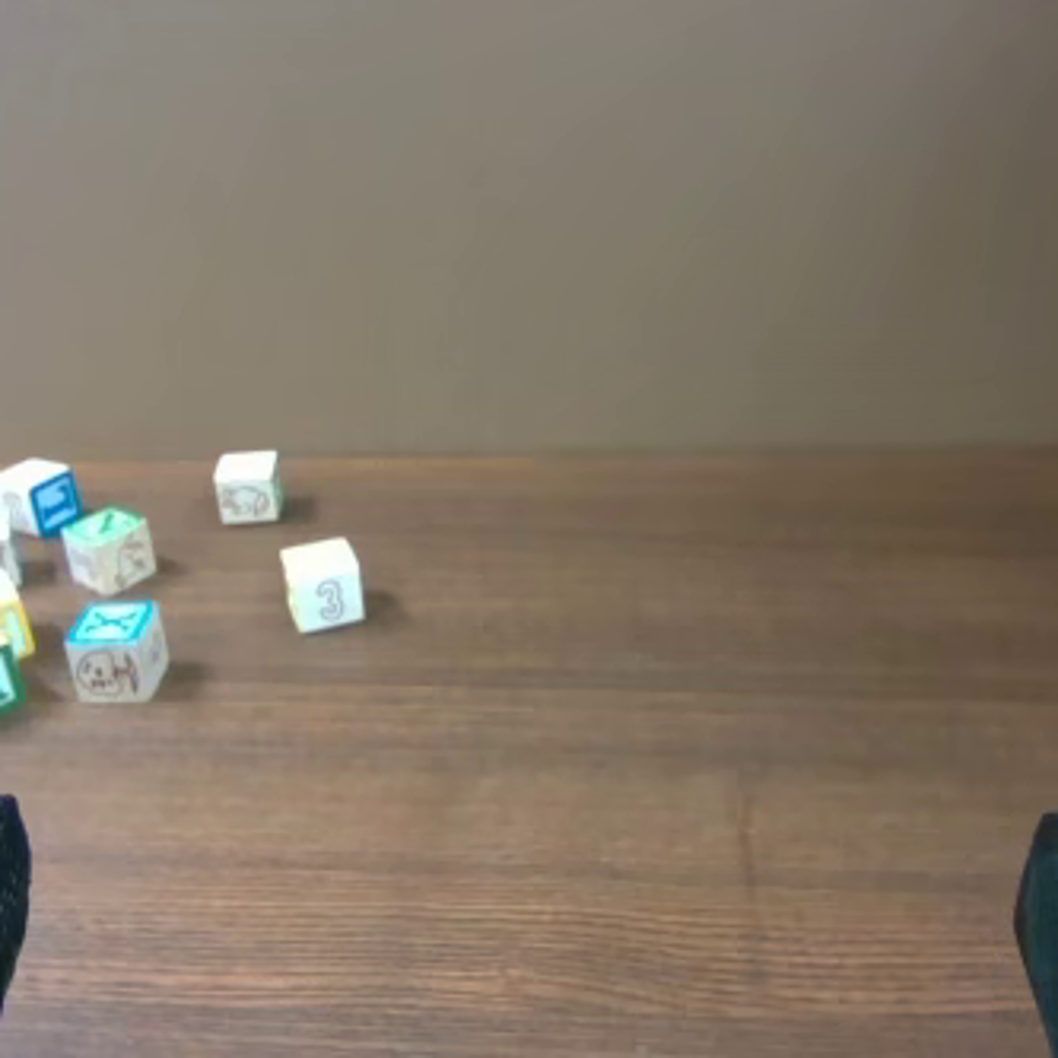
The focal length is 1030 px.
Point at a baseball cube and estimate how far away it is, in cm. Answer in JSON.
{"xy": [122, 633], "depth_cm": 41.1}
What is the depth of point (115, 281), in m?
0.602
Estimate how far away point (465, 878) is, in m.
0.331
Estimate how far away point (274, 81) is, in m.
0.553
